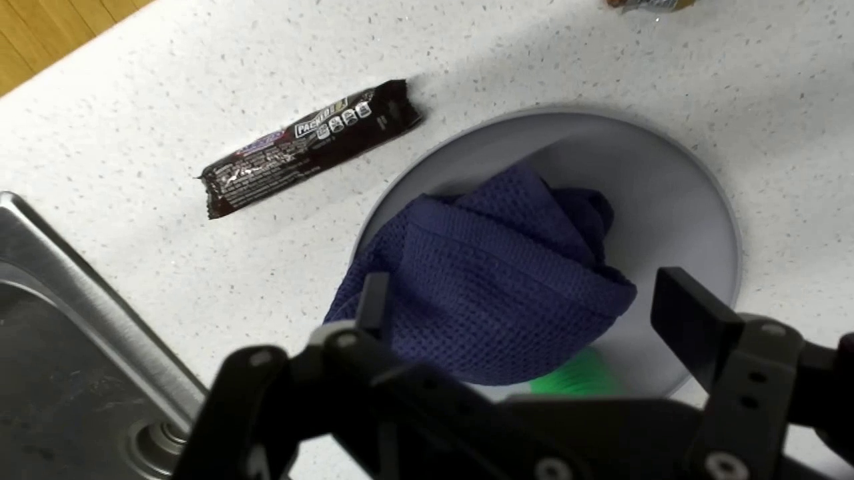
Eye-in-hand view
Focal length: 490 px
[request] If fog creeps into the image from the bottom edge, which of the cup or the brown wrapped bar is swallowed first?
[reply] The cup
[request] Does the cup fall inside the left half of the frame?
[reply] No
[request] To swap the brown wrapped bar and the cup, which way should someone at the camera slide the brown wrapped bar, left or right?
[reply] Right
[request] With a dark bar growing down from the image's top, would the brown wrapped bar stay uncovered longer than the cup?
[reply] No
